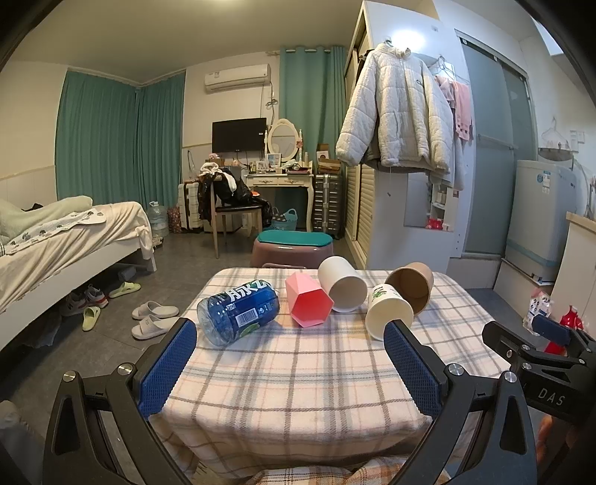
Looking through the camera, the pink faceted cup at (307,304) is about 33.9 centimetres away.
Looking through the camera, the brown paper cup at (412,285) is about 36.5 centimetres away.
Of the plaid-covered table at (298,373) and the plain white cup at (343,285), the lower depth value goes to the plaid-covered table.
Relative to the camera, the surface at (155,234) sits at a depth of 253.3 centimetres.
